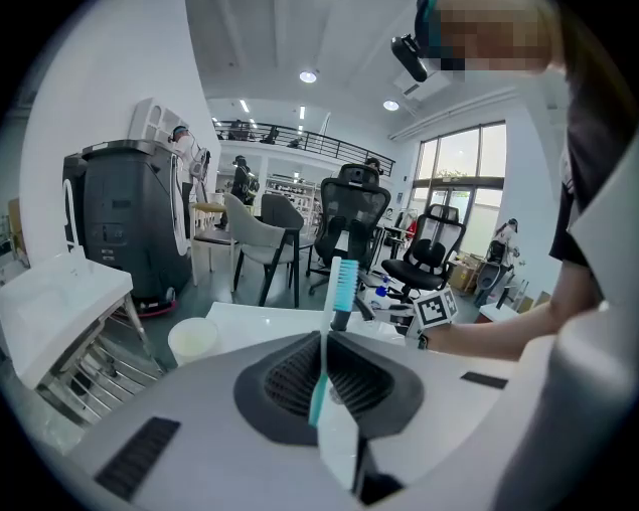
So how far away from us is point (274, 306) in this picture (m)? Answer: 1.115m
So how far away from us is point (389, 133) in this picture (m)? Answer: 4.776m
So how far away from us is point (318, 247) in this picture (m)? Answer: 1.290m
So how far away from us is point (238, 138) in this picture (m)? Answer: 4.555m
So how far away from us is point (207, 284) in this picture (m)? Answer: 1.138m
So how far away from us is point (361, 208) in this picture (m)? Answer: 1.087m
